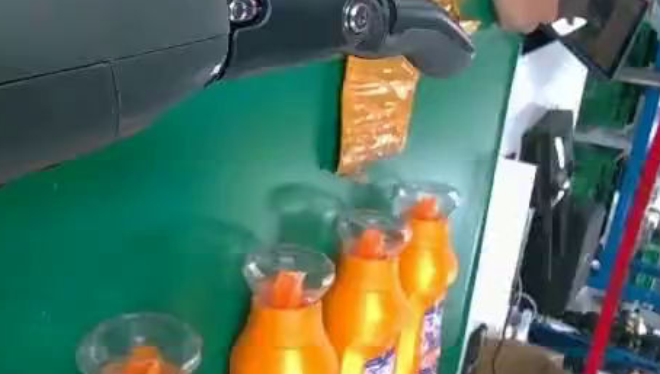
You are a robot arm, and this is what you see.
1. distance from camera to the point at (125, 344)? [centimetres]
31.8
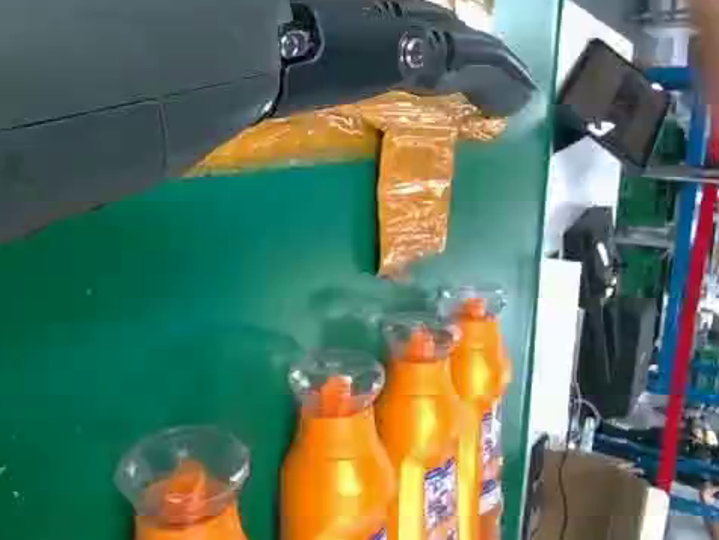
2. distance from camera to the point at (188, 460)? [centimetres]
31.9
